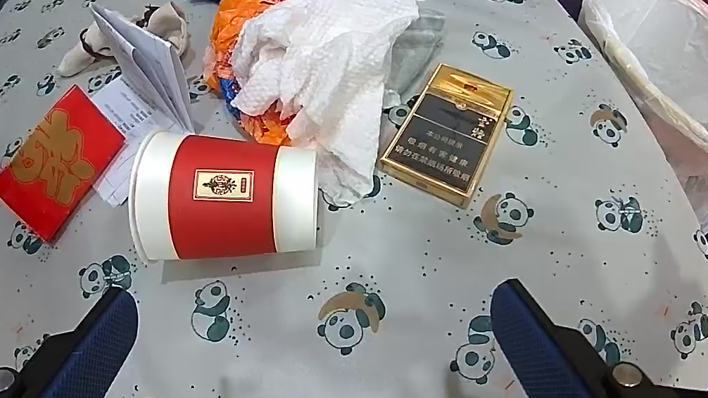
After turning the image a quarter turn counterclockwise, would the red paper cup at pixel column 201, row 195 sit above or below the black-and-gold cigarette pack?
below

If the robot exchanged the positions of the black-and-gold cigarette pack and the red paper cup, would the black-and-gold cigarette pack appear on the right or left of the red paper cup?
left

